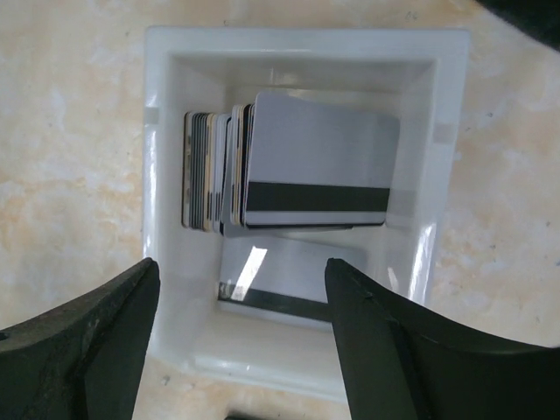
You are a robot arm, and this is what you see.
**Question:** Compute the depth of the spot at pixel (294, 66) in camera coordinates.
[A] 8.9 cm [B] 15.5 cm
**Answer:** [B] 15.5 cm

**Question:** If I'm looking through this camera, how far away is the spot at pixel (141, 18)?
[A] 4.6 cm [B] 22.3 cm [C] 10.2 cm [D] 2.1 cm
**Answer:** [B] 22.3 cm

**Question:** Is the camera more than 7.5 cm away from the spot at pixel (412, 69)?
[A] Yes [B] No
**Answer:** [A] Yes

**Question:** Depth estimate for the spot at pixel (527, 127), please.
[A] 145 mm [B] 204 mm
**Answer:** [B] 204 mm

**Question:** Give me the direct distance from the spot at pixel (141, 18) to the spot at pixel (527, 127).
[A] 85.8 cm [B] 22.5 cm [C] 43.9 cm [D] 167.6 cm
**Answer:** [B] 22.5 cm

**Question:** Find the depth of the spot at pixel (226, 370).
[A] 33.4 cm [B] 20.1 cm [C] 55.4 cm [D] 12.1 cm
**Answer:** [B] 20.1 cm

